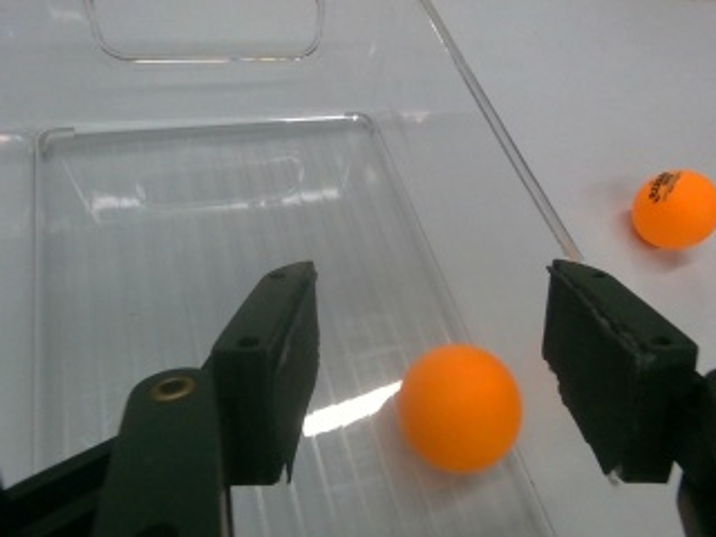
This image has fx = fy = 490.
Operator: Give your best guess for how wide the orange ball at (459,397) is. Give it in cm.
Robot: 4.0 cm.
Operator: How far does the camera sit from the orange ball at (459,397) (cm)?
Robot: 15.4 cm.
